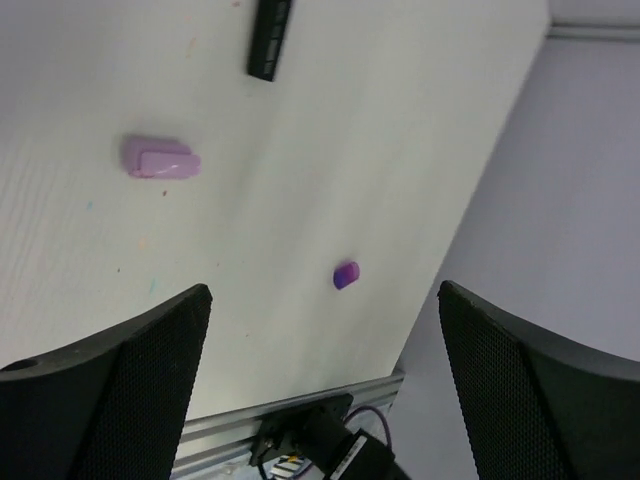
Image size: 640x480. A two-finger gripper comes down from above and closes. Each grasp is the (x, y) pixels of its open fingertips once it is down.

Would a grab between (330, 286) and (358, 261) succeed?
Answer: Yes

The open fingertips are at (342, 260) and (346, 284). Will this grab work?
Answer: Yes

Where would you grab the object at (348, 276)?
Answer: [[328, 297], [359, 250]]

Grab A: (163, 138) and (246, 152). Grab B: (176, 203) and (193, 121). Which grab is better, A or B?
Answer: B

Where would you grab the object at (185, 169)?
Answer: [[92, 146], [215, 172]]

